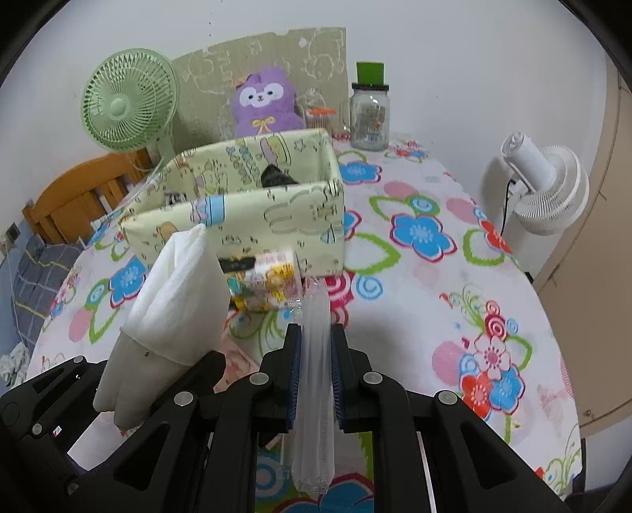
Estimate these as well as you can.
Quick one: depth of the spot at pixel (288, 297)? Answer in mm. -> 197 mm.
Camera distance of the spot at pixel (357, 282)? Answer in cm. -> 22.2 cm.
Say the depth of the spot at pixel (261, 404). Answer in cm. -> 6.9 cm.
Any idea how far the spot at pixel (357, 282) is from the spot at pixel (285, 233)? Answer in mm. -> 84 mm.
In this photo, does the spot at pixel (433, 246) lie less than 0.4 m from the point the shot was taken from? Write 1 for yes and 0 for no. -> 1
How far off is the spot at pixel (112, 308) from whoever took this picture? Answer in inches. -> 8.7 in.
